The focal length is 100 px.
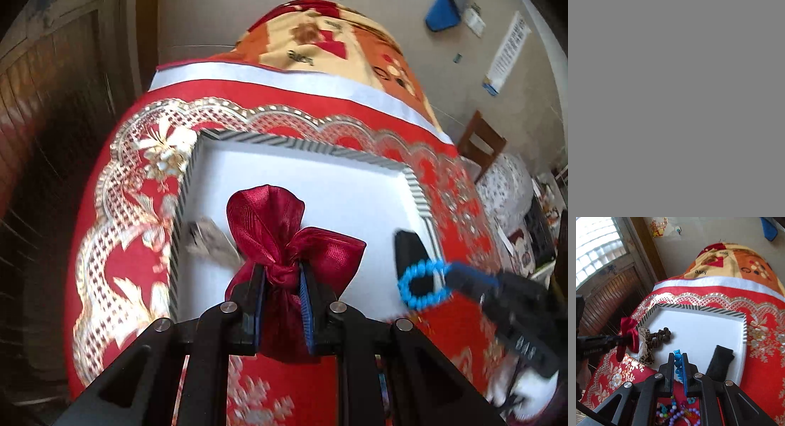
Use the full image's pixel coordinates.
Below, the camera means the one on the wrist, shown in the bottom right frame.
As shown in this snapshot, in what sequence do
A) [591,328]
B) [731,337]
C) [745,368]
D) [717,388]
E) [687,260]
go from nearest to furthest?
[717,388]
[745,368]
[731,337]
[591,328]
[687,260]

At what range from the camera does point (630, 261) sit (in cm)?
49.7

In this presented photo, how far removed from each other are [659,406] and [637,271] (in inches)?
28.30

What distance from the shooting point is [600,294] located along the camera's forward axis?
377 mm

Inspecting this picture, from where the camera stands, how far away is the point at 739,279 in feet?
1.027

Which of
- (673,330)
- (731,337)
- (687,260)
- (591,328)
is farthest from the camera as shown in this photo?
(687,260)

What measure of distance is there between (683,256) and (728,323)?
1.961ft

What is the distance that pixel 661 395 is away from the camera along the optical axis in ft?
0.185

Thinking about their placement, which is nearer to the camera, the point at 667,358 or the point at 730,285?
the point at 667,358

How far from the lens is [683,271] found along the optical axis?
0.718 m

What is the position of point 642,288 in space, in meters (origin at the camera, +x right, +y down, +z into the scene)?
(-0.268, -0.241, 0.642)

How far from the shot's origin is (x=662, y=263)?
0.710 metres

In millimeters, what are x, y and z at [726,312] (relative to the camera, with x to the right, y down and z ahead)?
(138, -30, 279)

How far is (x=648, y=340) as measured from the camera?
0.281 meters

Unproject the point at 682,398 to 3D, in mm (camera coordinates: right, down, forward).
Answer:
(7, 165, 169)

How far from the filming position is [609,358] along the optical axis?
295mm

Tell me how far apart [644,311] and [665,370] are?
404 millimetres

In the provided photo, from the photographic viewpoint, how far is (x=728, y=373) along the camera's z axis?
184mm

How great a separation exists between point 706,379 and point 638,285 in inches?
27.26

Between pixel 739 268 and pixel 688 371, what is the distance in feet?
1.585

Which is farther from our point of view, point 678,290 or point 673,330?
point 678,290

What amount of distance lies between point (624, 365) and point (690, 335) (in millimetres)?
234

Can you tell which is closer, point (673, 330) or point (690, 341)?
point (690, 341)
